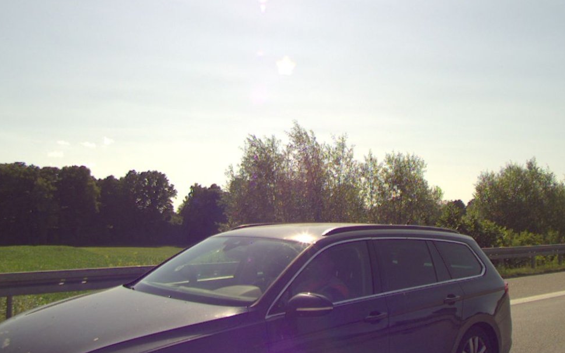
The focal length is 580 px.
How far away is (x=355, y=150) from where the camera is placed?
22.3 meters

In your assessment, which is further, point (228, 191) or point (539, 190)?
point (539, 190)

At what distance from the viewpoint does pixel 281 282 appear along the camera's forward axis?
5.49m

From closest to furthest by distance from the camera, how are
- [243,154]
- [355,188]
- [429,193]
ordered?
[243,154], [355,188], [429,193]

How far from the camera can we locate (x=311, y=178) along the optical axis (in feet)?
70.4

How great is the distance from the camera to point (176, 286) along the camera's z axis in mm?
4479

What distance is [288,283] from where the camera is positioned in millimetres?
5552

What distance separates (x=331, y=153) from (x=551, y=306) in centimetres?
1109

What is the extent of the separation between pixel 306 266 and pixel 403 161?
62.5ft

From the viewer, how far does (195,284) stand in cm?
448

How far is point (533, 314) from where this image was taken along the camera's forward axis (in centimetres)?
909

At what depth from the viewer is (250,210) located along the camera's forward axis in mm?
19413

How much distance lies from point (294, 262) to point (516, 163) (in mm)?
31273

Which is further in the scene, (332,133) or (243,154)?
(332,133)

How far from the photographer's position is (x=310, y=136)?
2084cm

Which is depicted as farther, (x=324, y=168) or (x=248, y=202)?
(x=324, y=168)

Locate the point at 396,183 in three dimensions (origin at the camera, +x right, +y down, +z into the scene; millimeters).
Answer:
(4576, 296, 23805)

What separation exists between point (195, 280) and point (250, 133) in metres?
16.0

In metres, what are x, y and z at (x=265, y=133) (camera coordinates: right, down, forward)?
(-0.62, -1.46, 21.08)

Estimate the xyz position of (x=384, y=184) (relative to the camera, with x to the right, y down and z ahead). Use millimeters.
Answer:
(4295, 318, 24880)

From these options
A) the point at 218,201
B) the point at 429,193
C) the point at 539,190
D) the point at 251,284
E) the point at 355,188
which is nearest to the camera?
the point at 251,284

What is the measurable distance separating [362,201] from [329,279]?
16.7 metres

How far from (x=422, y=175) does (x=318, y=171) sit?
23.9ft
